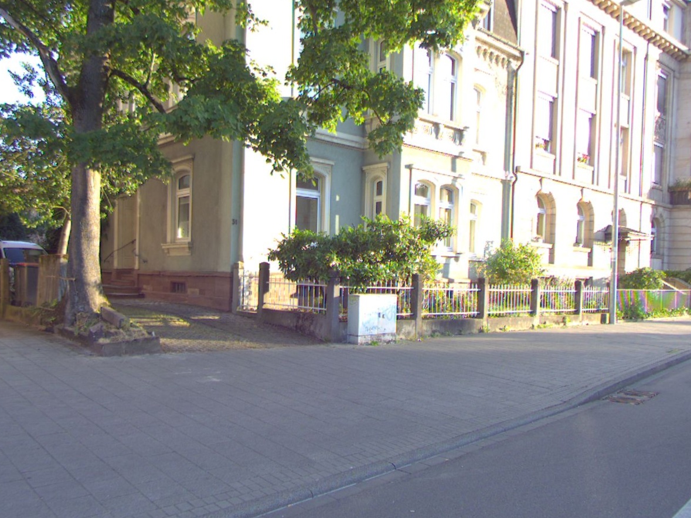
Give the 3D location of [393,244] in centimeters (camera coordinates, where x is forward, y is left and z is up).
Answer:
(1196, -94, 27)

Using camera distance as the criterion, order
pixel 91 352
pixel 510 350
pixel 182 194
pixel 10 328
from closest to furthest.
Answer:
pixel 91 352, pixel 10 328, pixel 510 350, pixel 182 194

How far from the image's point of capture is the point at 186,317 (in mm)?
12670

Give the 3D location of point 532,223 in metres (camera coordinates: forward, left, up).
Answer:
(24.04, -7.24, 1.31)

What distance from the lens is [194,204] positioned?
50.9ft

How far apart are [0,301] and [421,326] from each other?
9.83m

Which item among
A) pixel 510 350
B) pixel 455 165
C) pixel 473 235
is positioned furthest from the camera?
pixel 473 235

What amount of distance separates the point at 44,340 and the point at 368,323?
19.6 feet

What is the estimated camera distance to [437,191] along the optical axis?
17.8 m

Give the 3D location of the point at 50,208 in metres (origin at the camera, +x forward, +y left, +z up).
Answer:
(11.70, 6.22, 1.03)

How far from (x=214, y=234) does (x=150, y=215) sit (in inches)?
146

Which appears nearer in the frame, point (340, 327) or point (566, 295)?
point (340, 327)

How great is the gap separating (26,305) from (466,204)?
1288cm

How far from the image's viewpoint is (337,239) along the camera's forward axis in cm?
1186

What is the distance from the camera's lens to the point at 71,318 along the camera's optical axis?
9.44 metres

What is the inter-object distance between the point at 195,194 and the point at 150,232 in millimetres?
2827

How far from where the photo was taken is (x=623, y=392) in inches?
354

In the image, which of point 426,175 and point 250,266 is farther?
point 426,175

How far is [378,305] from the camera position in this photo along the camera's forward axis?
467 inches

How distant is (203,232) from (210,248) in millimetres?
527

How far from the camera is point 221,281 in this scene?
46.9 ft

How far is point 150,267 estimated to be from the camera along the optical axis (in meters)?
17.4

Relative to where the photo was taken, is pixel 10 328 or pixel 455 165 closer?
pixel 10 328
